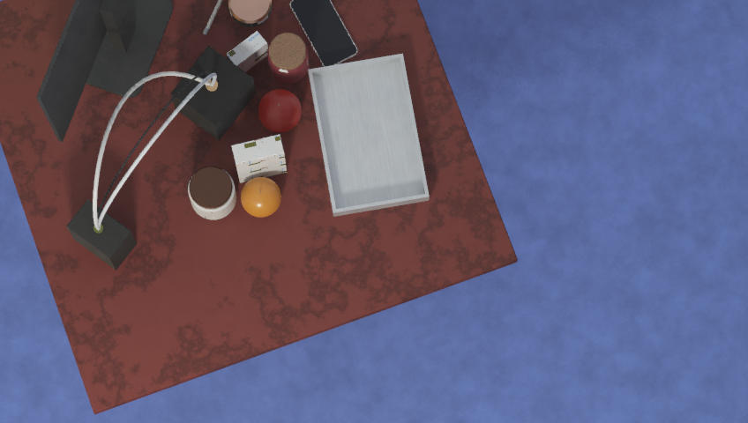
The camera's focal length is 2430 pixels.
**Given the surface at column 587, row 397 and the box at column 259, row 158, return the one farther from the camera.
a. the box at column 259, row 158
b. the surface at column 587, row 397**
b

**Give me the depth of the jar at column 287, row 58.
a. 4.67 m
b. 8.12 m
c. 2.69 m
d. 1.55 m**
a

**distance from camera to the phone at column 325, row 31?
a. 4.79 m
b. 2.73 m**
a

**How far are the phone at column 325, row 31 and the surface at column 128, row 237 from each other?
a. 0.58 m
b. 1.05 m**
a

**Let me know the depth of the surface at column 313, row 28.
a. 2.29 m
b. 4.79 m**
b

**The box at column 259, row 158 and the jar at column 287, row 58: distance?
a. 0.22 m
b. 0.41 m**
a

